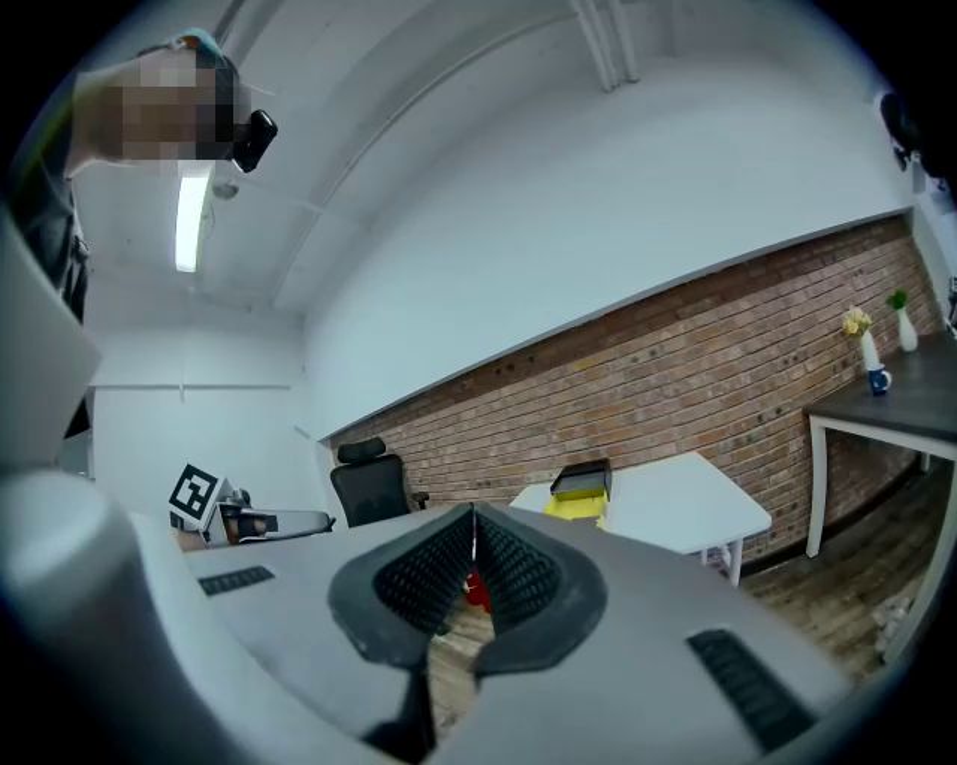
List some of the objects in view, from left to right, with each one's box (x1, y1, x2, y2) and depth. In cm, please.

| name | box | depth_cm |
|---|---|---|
| black office chair | [330, 436, 429, 527] | 144.1 |
| yellow and black tray | [544, 459, 612, 529] | 70.2 |

